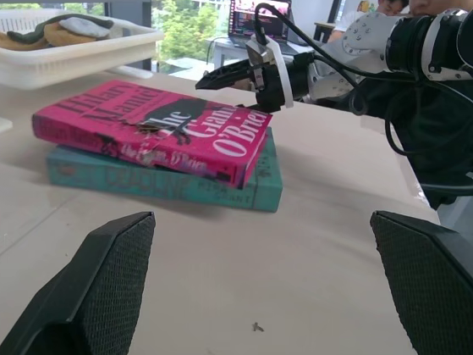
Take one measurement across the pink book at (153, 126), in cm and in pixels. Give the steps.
Actual span ≈ 23.1 cm
Endpoints: (56, 103), (260, 152)
Span in pixels = sqrt((260 - 56)^2 + (152 - 103)^2) = 210 px
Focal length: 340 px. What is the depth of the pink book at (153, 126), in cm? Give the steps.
Distance from the camera = focal length * actual span / span in pixels = 340 * 23.1 / 210 = 37.4 cm
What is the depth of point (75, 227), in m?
0.29
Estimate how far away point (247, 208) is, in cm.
34.5
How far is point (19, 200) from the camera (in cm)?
30.5
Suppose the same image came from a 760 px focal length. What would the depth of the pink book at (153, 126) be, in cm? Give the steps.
Distance from the camera = focal length * actual span / span in pixels = 760 * 23.1 / 210 = 83.6 cm
